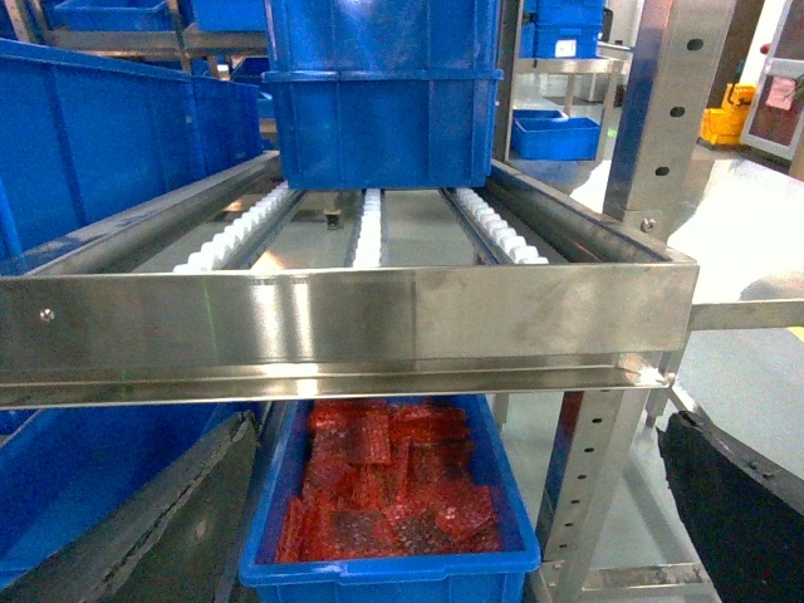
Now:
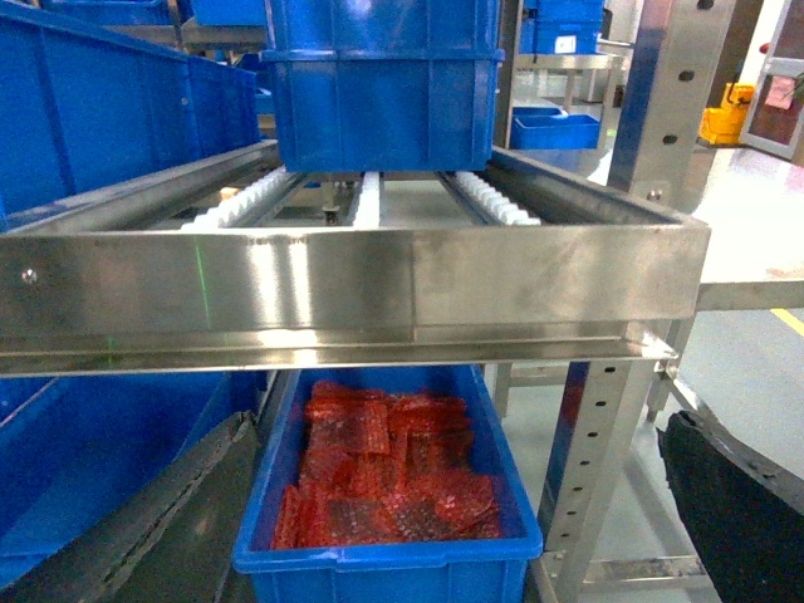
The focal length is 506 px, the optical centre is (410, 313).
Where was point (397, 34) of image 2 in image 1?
[398, 54]
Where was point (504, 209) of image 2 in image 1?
[502, 234]
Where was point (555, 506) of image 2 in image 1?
[554, 518]
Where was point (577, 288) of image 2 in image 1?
[570, 323]
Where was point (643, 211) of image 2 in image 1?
[636, 245]
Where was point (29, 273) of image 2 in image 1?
[47, 312]
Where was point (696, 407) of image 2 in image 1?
[695, 412]
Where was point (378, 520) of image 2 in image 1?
[380, 532]
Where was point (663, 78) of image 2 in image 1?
[656, 113]
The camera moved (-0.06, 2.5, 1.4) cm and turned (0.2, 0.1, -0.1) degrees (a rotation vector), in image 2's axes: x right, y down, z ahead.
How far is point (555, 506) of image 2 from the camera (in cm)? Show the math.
Match in image 1: (554, 518)
Lens distortion: small
Without the rotation = (554, 518) rotated by (-0.2, -0.1, 0.1) degrees = (553, 520)
Parallax in y = 520 - 506 = 14 px
Pixels from centre = 520 - 313 = 207 px
Depth = (focal length × move down - pixels from centre × move ahead) / parallax = (506 × 2.5 - 207 × 1.4) / 14 = (1265 - 289.8) / 14 = 975.2 / 14 = 69.7 cm
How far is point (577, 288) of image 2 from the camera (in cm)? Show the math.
Match in image 1: (570, 323)
Lens distortion: small
Without the rotation = (570, 323) rotated by (-0.2, -0.1, 0.1) degrees = (569, 325)
Parallax in y = 325 - 288 = 37 px
Pixels from centre = 325 - 313 = 12 px
Depth = (focal length × move down - pixels from centre × move ahead) / parallax = (506 × 2.5 - 12 × 1.4) / 37 = (1265 - 16.8) / 37 = 1248.2 / 37 = 33.7 cm
